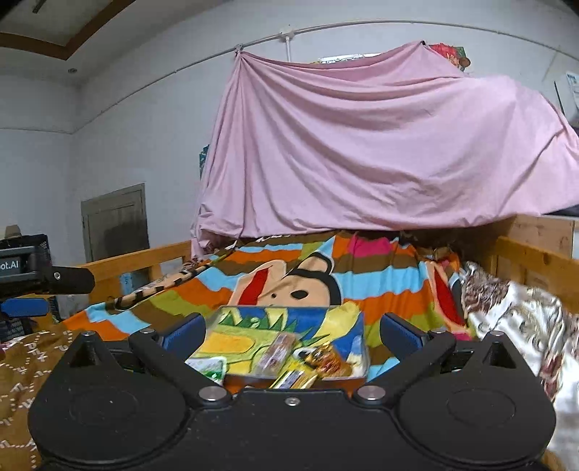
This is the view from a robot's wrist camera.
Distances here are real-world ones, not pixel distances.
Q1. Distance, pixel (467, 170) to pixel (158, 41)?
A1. The distance is about 210.2cm.

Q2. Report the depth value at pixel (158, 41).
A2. About 135.5cm from the camera.

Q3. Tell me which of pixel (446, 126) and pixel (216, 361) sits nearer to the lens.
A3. Pixel (216, 361) sits closer.

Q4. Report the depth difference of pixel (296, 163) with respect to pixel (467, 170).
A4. It's 36.6cm deeper.

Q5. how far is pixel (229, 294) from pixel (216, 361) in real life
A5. Close to 30.1cm.

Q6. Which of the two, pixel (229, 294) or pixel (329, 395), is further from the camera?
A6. Pixel (229, 294), I'd say.

